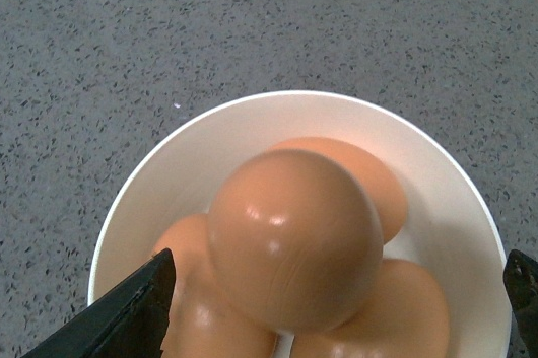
**Question:** Assuming x increases rightward, does the white bowl at <448, 235> have a smaller x-coordinate than the image's centre pixel?
**Answer:** no

**Question:** With the camera turning leftward, would whatever is at the centre of the current view leave the shot earlier or later than the white bowl at <448, 235>?
**Answer:** later

